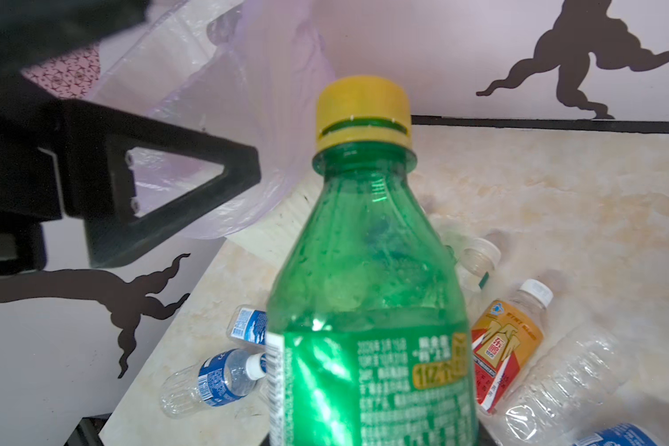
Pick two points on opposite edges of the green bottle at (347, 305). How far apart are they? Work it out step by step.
Physical size ≈ 4.8 cm
Opposite edges: (267, 309), (463, 301)
Apparent size = √((463 - 267)² + (309 - 301)²) = 196 px
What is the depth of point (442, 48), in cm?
46.7
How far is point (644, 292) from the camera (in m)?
0.305
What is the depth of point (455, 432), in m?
0.064
